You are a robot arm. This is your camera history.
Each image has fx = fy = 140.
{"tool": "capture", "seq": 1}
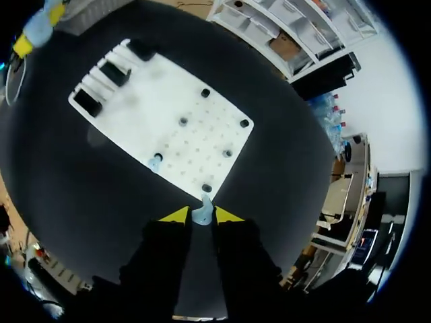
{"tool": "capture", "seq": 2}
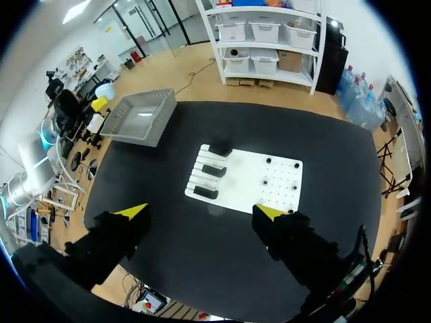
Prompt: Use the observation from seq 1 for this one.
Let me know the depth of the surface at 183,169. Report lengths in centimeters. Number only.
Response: 19.8

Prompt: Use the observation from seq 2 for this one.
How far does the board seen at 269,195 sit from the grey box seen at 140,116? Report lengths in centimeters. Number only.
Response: 61.4

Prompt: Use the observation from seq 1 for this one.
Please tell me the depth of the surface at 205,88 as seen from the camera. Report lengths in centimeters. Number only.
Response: 21.4

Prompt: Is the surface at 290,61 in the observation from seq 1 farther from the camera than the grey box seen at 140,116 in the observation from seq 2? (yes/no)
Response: Yes

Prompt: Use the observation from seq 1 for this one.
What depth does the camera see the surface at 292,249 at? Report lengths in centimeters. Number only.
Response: 28.1

